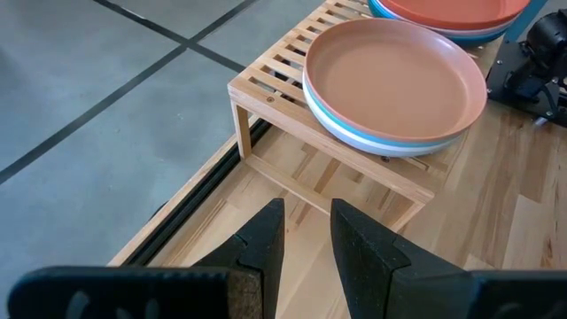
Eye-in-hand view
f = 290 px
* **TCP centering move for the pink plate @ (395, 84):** 4.4 inches right / 1.1 inches up.
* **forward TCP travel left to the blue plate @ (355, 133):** 6.3 inches.
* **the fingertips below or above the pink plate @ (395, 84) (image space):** Below.
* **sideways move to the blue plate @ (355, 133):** 2.1 inches right.
